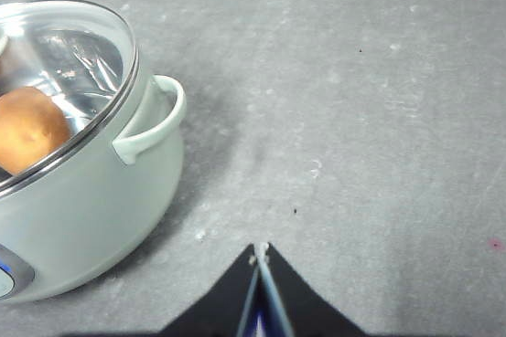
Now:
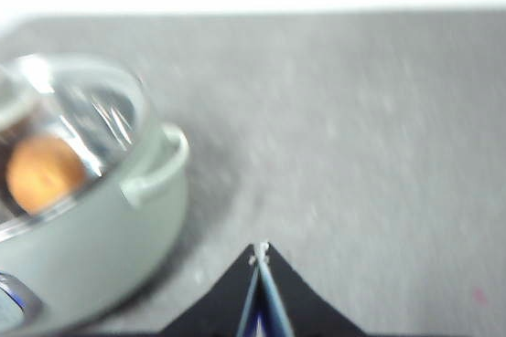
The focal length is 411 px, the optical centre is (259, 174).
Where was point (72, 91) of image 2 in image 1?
[50, 38]
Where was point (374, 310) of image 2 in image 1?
[386, 265]
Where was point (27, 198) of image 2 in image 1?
[8, 158]
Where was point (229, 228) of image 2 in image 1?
[229, 184]
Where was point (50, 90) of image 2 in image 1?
[25, 37]
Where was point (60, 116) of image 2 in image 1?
[38, 66]
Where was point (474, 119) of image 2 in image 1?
[486, 59]
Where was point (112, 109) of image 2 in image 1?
[95, 56]
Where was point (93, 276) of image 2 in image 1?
[88, 239]
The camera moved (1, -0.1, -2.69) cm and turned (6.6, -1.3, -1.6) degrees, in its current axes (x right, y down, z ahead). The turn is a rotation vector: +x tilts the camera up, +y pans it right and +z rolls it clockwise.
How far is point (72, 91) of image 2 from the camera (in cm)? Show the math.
Same point in image 1: (50, 38)
Lens distortion: small
Corrected for the turn = (50, 38) rotated by (-6.6, 1.3, 1.6) degrees = (71, 85)
Parallax in y = 85 - 91 = -6 px, too small to triangulate
Estimated depth: about 43.0 cm
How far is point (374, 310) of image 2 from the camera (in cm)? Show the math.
Same point in image 1: (386, 265)
Lens distortion: small
Corrected for the turn = (386, 265) rotated by (-6.6, 1.3, 1.6) degrees = (397, 321)
Parallax in x = 397 - 374 = 23 px
Pixels from centre = 397 - 259 = 138 px
Depth = (focal length * move right - pixels from centre * move ahead) / parallax = (411 * 1 - 138 * (-2.69)) / 23 = (411 - (-371.22)) / 23 = 782.22 / 23 = 34.0 cm
